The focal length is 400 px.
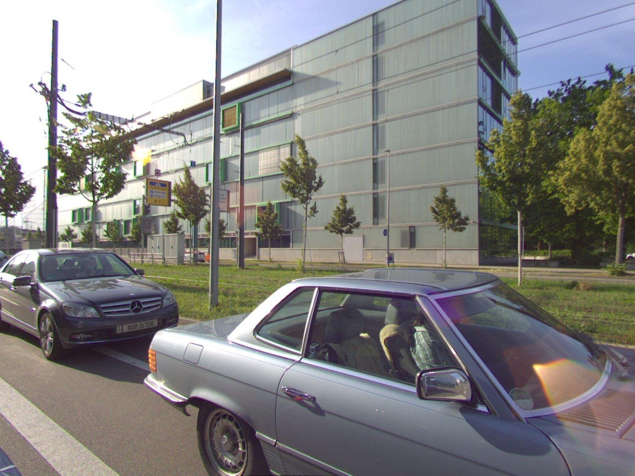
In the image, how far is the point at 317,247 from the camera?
46.8 metres

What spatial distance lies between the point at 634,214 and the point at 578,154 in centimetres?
930

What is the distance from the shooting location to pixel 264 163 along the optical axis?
52085mm

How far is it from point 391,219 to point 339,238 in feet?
22.0

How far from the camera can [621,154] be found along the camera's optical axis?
22.9 meters

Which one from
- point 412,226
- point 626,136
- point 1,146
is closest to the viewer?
point 1,146

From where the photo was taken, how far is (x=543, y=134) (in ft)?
44.7

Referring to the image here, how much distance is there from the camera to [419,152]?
39.5 metres

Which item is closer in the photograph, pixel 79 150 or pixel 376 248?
pixel 79 150

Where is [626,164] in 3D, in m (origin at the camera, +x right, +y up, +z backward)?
(17.24, 4.02, -23.46)

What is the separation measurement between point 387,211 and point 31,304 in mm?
32251

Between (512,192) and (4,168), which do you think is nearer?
(512,192)

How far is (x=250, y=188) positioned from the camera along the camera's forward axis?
53.8 metres

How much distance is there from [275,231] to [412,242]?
47.1 feet

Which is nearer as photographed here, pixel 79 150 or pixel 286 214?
pixel 79 150

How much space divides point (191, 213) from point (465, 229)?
20684 mm

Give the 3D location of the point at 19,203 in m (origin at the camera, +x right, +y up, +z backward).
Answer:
(-14.79, 1.67, -18.64)

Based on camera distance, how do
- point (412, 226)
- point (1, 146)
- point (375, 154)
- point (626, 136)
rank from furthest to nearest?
1. point (375, 154)
2. point (412, 226)
3. point (626, 136)
4. point (1, 146)

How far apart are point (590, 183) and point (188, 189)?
83.2ft

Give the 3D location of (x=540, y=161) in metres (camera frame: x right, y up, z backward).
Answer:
(7.30, 2.44, -13.56)

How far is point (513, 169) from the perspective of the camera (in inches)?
534

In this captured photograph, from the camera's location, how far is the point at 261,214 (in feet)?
144

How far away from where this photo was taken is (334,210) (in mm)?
45417
